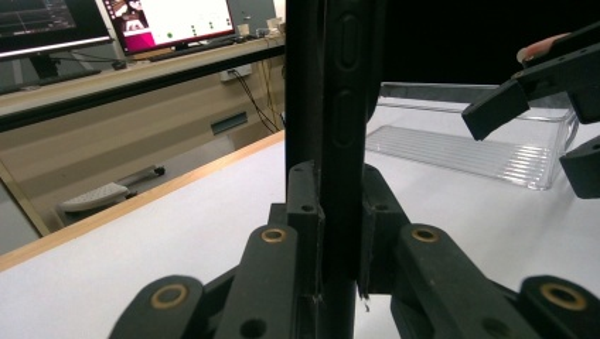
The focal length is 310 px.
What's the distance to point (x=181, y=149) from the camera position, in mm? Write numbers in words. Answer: One thousand four hundred ninety-six millimetres.
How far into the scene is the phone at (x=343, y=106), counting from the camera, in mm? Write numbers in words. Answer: Seventy-six millimetres.
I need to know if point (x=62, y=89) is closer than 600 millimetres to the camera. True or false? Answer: False.
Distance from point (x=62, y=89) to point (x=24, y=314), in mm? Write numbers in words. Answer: One thousand one hundred forty-two millimetres.
